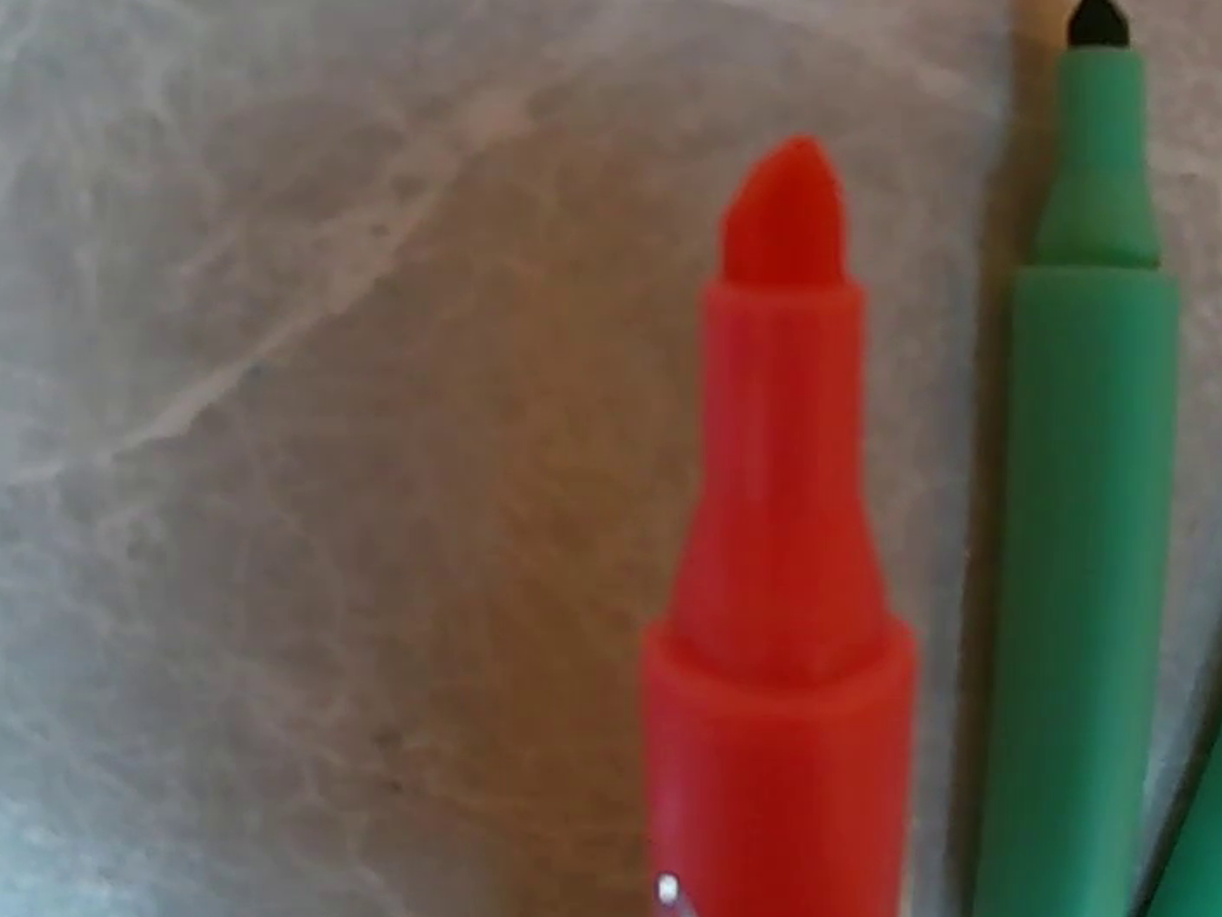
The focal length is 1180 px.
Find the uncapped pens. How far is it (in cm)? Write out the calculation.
Location: (1082, 597)
Edge pixels: (1000, 511), (1168, 523)
Size in pixels = sqrt((1168 - 1000)^2 + (523 - 511)^2) = 168 px
Physical size: about 1.5 cm
Distance = focal length * physical size / size in pixels = 1180 * 1.5 / 168 = 10.5 cm
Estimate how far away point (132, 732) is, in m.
0.08
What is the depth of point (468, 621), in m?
0.09
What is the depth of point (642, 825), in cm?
9.7
